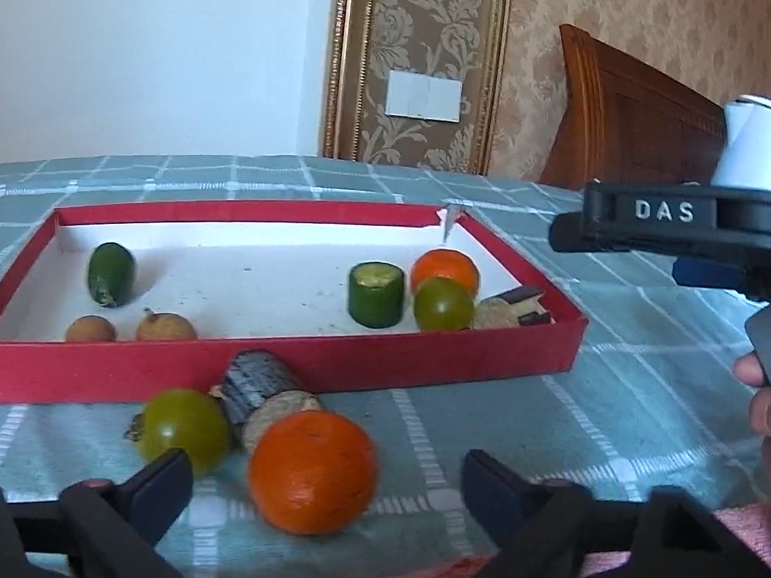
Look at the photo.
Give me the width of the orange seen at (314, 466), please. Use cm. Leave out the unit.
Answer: 4.1
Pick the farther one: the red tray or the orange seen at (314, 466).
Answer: red tray
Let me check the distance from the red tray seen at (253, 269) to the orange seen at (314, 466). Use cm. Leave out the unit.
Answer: 20.6
